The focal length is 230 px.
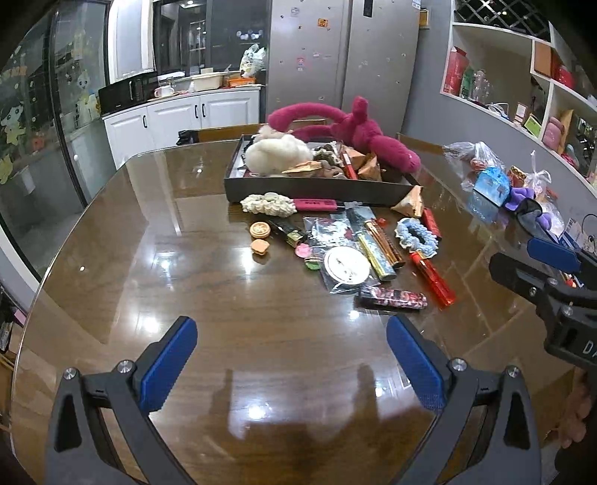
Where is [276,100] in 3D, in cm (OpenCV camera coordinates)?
(-9.2, -85.1, 110.9)

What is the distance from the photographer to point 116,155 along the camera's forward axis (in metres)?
1.426

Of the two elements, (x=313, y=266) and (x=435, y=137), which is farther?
(x=435, y=137)

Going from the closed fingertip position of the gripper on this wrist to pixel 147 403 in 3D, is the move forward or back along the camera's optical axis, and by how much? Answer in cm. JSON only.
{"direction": "back", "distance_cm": 7.7}

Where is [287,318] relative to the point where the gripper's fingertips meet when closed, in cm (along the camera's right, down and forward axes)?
(-0.4, 2.9, 7.8)

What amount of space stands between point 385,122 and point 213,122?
1235 millimetres

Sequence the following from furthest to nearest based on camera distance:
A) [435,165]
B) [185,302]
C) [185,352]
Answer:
[435,165] > [185,302] > [185,352]

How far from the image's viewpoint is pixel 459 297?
0.230 metres

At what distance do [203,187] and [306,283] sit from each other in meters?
0.252

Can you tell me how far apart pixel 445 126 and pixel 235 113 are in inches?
56.29

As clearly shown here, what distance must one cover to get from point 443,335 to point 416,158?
1.009 feet

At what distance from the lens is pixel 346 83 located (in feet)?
3.453

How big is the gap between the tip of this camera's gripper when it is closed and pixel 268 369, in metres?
0.080

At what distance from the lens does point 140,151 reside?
1473 millimetres

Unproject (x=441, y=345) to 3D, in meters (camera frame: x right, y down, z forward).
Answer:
(0.155, 0.100, 0.187)

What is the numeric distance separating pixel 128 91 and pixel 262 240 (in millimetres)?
1879

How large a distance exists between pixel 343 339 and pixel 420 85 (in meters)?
1.597

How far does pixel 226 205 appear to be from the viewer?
32.8 cm

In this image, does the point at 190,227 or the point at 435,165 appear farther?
the point at 435,165

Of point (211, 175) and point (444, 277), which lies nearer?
point (444, 277)

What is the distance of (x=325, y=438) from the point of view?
0.131m

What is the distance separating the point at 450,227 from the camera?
0.331 meters

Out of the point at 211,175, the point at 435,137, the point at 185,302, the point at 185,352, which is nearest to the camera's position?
the point at 185,352

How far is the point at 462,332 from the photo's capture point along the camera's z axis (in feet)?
0.643

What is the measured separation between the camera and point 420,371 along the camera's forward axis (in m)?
0.071

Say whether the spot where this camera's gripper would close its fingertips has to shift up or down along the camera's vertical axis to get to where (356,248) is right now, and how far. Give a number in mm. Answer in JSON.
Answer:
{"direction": "up", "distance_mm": 36}

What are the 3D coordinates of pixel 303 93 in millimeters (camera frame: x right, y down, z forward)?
(65, -892, 1093)
